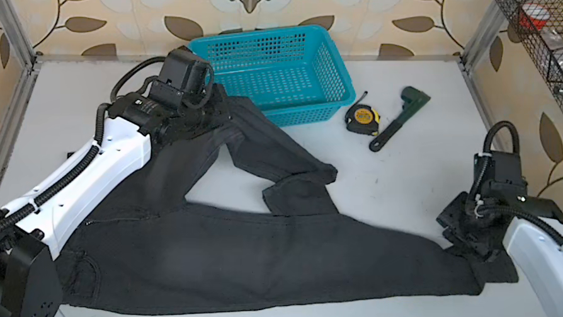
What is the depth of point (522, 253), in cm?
55.5
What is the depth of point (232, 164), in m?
0.851
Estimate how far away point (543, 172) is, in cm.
95.9
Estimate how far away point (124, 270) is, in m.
0.872
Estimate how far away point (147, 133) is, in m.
0.566
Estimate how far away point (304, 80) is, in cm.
118.7
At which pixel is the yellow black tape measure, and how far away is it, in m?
(362, 118), 1.072 m
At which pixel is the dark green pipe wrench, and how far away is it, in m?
(412, 97), 1.128 m
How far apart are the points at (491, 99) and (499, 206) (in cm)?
69.2
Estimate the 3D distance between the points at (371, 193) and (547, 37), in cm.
43.5
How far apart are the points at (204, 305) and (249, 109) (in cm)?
35.9
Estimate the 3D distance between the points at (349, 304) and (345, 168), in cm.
32.5
